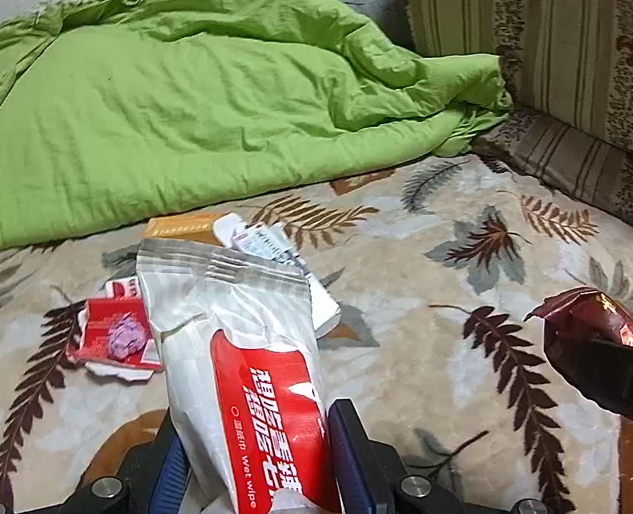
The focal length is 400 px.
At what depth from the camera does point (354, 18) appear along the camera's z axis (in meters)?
0.681

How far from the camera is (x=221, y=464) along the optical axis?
0.080 m

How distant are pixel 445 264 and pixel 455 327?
0.327ft

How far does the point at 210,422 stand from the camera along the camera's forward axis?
8.6 cm

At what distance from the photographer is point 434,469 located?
0.671ft

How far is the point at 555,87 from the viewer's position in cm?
59.3

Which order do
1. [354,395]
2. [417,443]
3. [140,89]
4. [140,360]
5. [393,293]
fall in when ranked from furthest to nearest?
[140,89] → [393,293] → [140,360] → [354,395] → [417,443]

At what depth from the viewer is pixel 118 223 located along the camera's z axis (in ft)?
1.619

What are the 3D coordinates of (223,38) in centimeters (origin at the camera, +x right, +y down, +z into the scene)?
(-15.8, -41.8, 66.1)

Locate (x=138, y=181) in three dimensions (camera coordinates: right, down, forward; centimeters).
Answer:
(-23.5, -10.7, 49.6)

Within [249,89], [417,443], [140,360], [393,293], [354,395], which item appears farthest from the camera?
[249,89]

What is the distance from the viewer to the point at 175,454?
0.272 feet

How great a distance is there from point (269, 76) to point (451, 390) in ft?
1.923

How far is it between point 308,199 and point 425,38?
1.827ft

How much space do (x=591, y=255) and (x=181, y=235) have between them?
491 mm

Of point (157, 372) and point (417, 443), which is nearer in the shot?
point (417, 443)

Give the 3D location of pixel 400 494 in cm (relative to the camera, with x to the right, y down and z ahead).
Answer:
(1.9, 4.8, 7.1)

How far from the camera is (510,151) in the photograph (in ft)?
2.120

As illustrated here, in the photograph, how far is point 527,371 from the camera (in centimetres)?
26.7

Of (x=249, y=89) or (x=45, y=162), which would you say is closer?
(x=45, y=162)

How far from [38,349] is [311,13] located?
0.722 m

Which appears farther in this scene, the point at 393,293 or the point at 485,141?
the point at 485,141

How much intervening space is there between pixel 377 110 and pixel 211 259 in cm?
61.7
